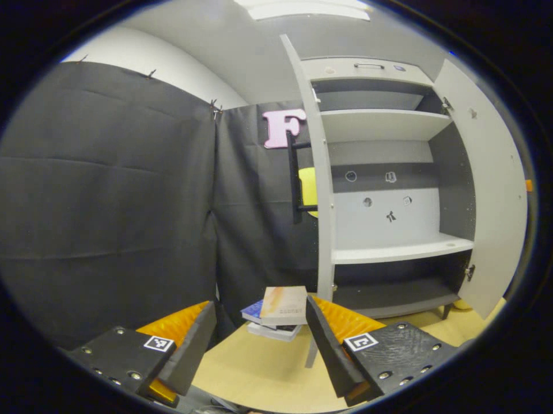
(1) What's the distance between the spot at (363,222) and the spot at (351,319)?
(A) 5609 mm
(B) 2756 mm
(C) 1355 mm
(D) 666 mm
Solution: D
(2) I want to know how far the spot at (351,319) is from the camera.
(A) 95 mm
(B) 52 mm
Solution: A
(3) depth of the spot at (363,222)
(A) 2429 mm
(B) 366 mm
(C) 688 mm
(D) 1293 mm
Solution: C
